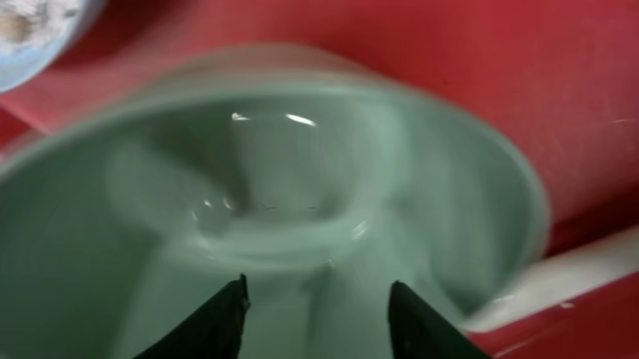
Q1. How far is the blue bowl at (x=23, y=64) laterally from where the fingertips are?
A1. 109mm left

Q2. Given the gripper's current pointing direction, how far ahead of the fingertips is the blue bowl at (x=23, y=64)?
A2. 54mm

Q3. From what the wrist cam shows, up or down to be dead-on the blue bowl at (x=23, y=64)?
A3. up

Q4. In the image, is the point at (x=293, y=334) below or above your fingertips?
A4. below

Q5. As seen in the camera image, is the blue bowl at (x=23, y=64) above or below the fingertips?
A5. above

